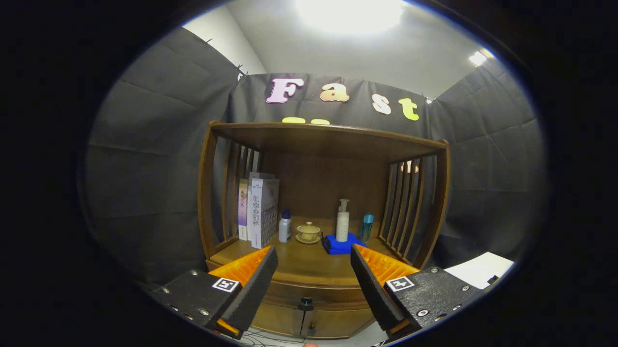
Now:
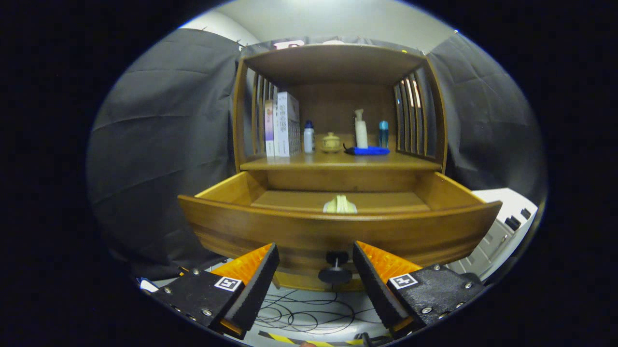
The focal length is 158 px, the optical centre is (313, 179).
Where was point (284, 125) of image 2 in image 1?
[257, 219]
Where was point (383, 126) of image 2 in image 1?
[368, 220]
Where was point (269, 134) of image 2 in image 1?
[242, 219]
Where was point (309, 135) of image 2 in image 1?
[285, 226]
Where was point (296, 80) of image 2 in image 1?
[279, 149]
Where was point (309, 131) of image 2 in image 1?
[285, 222]
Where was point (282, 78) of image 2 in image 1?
[263, 146]
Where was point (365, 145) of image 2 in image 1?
[344, 238]
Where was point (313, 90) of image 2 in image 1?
[298, 161]
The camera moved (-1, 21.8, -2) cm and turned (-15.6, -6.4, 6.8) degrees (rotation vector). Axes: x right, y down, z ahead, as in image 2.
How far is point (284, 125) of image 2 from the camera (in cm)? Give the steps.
Match in image 1: (257, 219)
Lens distortion: too large to triangulate
Estimated depth ≈ 46.4 cm
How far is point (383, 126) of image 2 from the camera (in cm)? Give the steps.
Match in image 1: (368, 220)
Lens distortion: too large to triangulate
Estimated depth ≈ 52.1 cm
